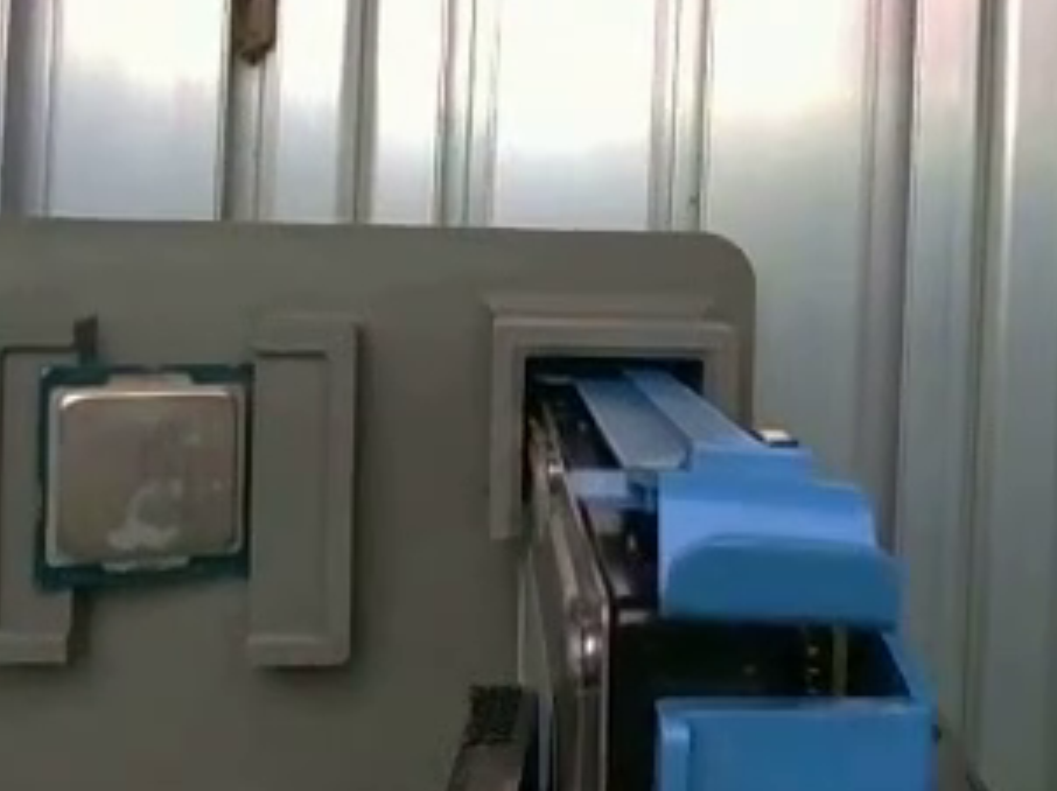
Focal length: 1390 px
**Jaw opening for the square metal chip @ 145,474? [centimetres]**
3.3 centimetres

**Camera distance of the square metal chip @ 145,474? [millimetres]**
237 millimetres

